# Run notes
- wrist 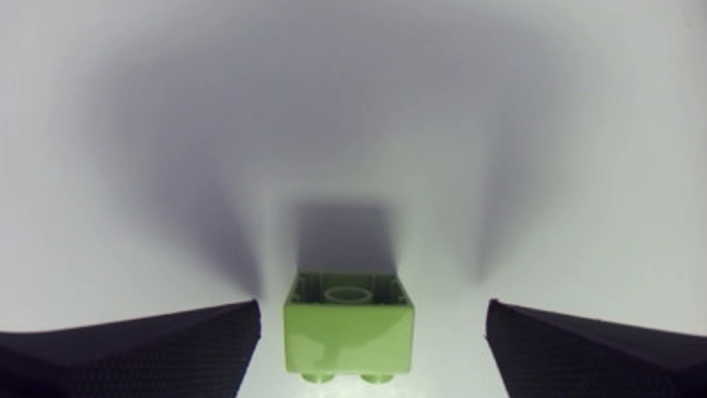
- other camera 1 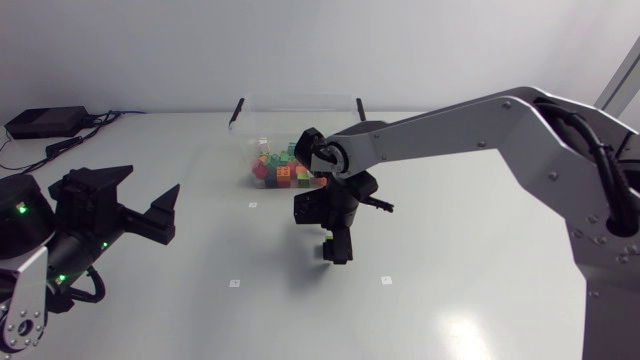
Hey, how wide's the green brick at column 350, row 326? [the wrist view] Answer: The green brick at column 350, row 326: about 0.031m.
